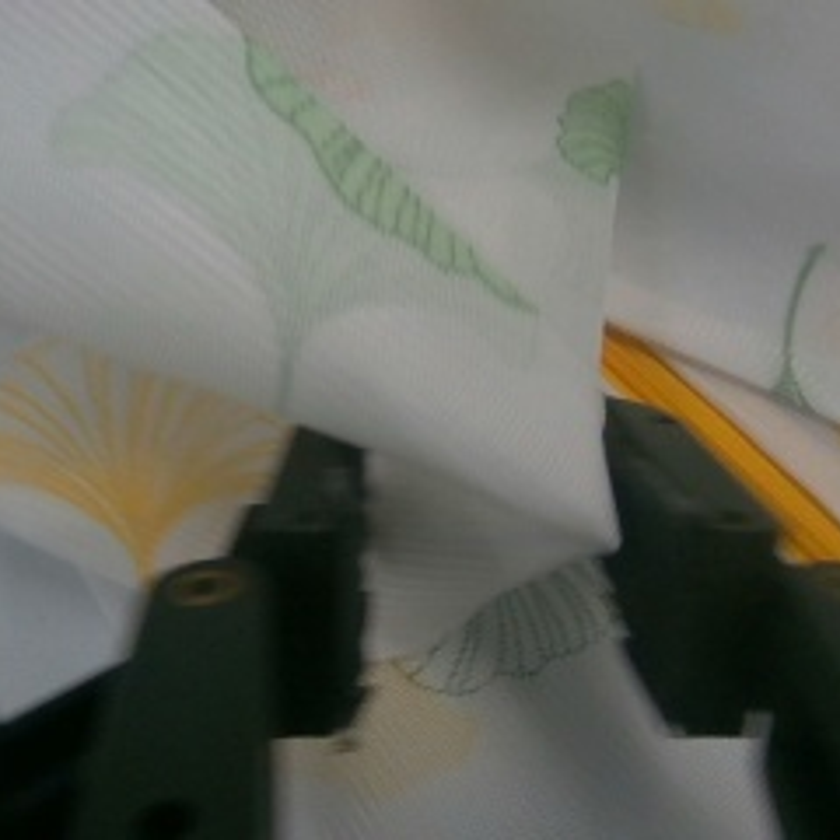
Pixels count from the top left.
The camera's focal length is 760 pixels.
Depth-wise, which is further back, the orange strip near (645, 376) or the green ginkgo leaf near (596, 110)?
the green ginkgo leaf
